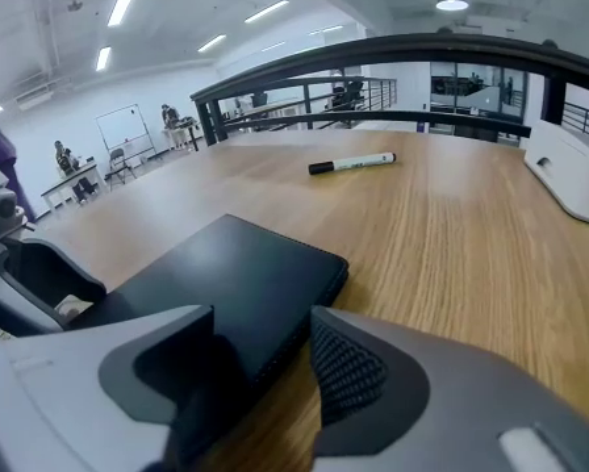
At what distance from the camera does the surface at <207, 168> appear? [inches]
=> ~16.8in
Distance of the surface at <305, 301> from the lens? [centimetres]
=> ~11.6cm
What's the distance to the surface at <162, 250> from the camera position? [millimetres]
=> ~202mm
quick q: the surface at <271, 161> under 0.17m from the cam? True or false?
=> false
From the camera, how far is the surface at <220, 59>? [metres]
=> ~4.514m
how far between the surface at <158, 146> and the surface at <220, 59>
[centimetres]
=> ~342.6cm
